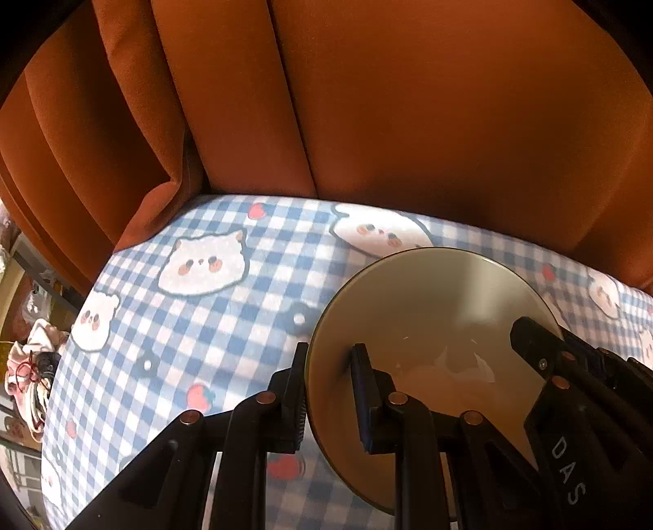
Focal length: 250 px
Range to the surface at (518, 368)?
10.4 cm

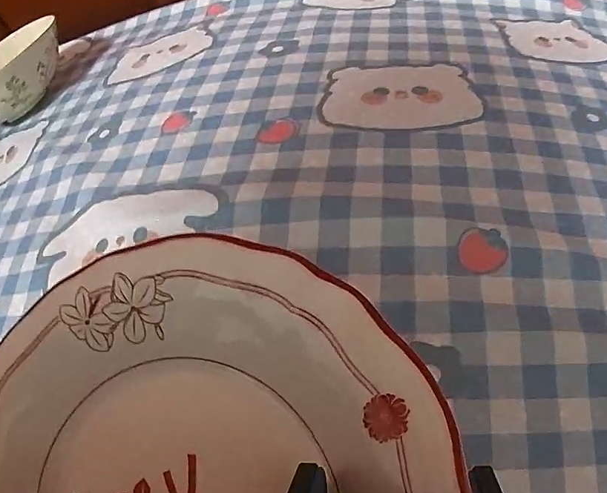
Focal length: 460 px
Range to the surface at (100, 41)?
44.1 cm

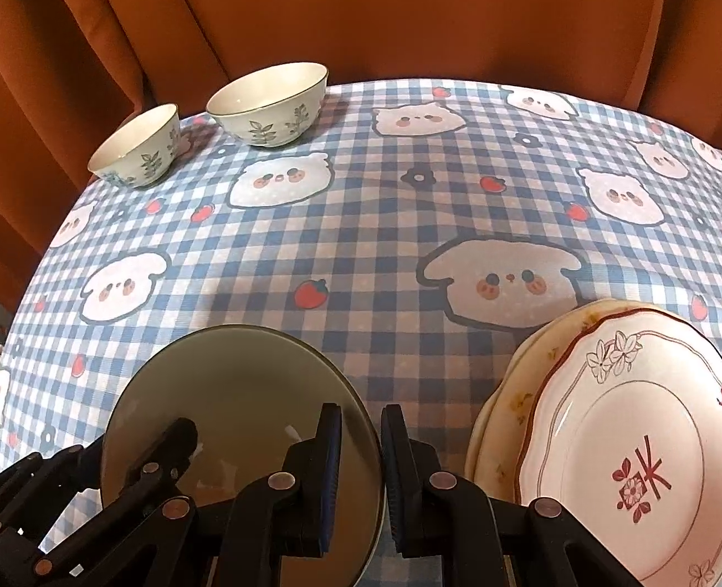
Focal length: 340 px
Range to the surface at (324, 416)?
10.1 cm

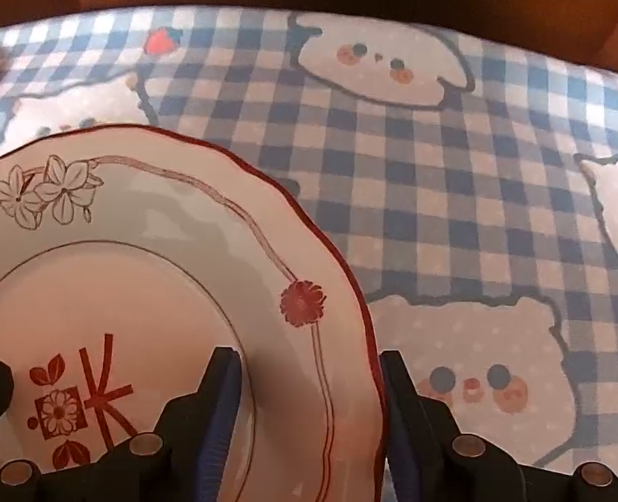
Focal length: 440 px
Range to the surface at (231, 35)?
23.4 cm

